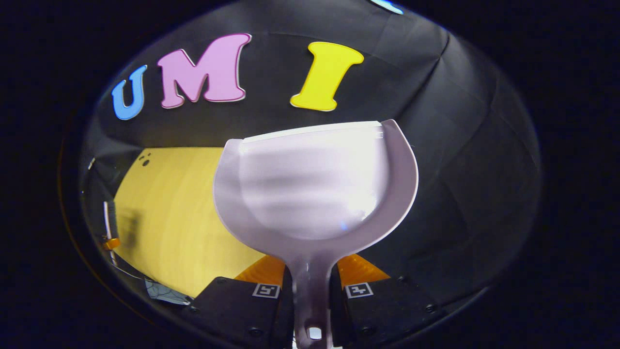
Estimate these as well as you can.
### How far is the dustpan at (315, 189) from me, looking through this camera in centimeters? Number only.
15.9

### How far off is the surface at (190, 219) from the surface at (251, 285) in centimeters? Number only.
48.7

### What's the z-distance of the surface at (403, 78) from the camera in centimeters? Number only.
33.5

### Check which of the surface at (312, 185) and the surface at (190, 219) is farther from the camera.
surface at (190, 219)

